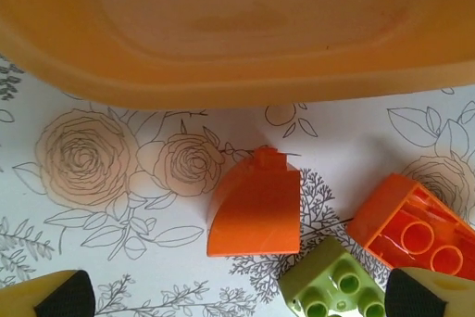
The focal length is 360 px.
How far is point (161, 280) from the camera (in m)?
0.153
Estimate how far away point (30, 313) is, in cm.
6.8
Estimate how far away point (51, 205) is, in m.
0.146
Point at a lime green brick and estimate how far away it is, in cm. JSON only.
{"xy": [327, 289], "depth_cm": 13.8}
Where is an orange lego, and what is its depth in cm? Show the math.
Position in the image: (255, 203)
Edges: (253, 154), (253, 254)
Size in pixels = 254 - 154 = 100 px
Physical size ≈ 3.8 cm
Distance from the camera = focal length · physical size / size in pixels = 360 · 3.8 / 100 = 13.7 cm
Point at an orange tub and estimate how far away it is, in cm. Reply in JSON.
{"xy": [140, 19], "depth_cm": 13.6}
